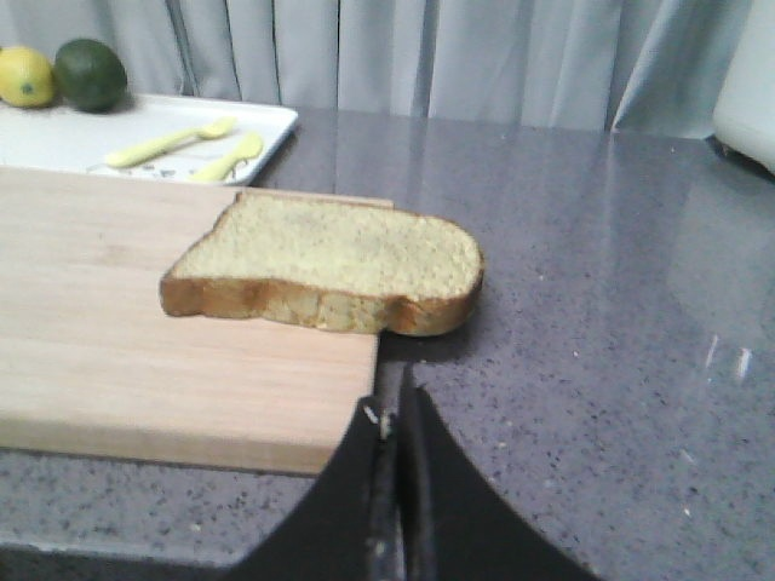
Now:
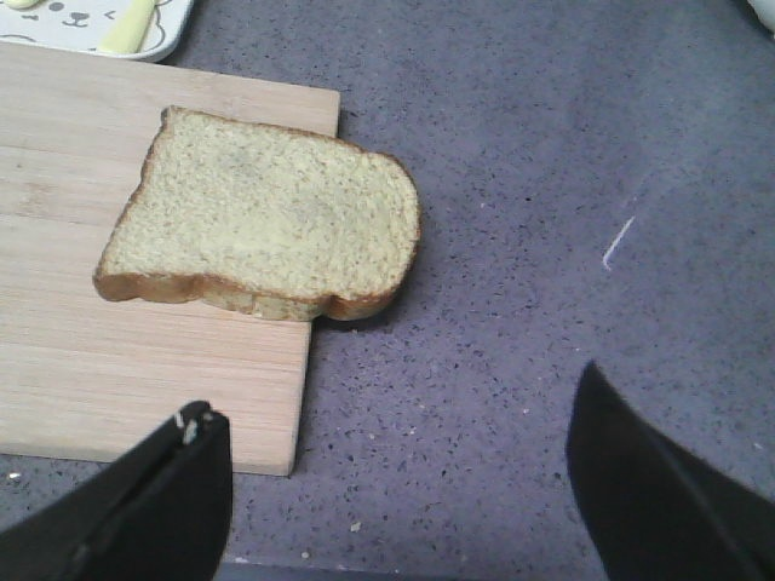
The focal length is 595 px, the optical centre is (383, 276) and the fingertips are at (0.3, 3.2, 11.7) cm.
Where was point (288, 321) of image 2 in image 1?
[354, 332]
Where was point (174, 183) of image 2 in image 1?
[245, 229]
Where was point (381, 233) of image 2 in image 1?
[444, 262]
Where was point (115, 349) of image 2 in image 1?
[173, 349]
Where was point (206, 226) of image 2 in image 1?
[273, 252]
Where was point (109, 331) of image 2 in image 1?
[168, 337]
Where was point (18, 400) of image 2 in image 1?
[64, 384]
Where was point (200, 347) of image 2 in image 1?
[261, 350]
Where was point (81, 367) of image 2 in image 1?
[136, 362]
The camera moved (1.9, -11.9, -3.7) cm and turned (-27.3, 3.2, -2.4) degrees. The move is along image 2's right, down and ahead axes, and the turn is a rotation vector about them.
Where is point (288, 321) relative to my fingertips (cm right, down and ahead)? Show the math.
In image 1: (354, 332)
Lens distortion: small
Without the rotation = (354, 332) rotated by (27.3, -3.2, 2.4) degrees = (320, 34)
Parallax in y = 34 - 321 = -287 px
Pixels from centre = 34 - 276 = -242 px
Depth = (focal length * move down - pixels from centre * move ahead) / parallax = (595 * (-11.9) - (-242) * (-3.7)) / (-287) = (-7080.5 - 895.4) / (-287) = -7975.9 / (-287) = 27.8 cm
Right of the camera = (x - centre x) * depth / focal length = (288 - 383) * 27.8 / 595 = -4.4 cm
Down from the camera = (y - centre y) * depth / focal length = (321 - 276) * 27.8 / 595 = 2.1 cm
Offset = (right, down, depth) - fingertips = (-4.4, 2.1, 27.8) - (0.3, 3.2, 11.7) = (-4.7, -1.1, 16.1) cm
Would the fingertips close on that exact spot? no
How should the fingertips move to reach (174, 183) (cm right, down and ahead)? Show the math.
In image 1: (245, 229)
Lens distortion: small
Without the rotation = (245, 229) rotated by (27.3, -3.2, 2.4) degrees = (190, -105)
Parallax in y = -105 - 183 = -288 px
Pixels from centre = -105 - 276 = -381 px
Depth = (focal length * move down - pixels from centre * move ahead) / parallax = (595 * (-11.9) - (-381) * (-3.7)) / (-288) = (-7080.5 - 1409.7) / (-288) = -8490.2 / (-288) = 29.5 cm
Right of the camera = (x - centre x) * depth / focal length = (174 - 383) * 29.5 / 595 = -10.4 cm
Down from the camera = (y - centre y) * depth / focal length = (183 - 276) * 29.5 / 595 = -4.6 cm
Offset = (right, down, depth) - fingertips = (-10.4, -4.6, 29.5) - (0.3, 3.2, 11.7) = (-10.7, -7.8, 17.8) cm
Would the fingertips close on that exact spot? no
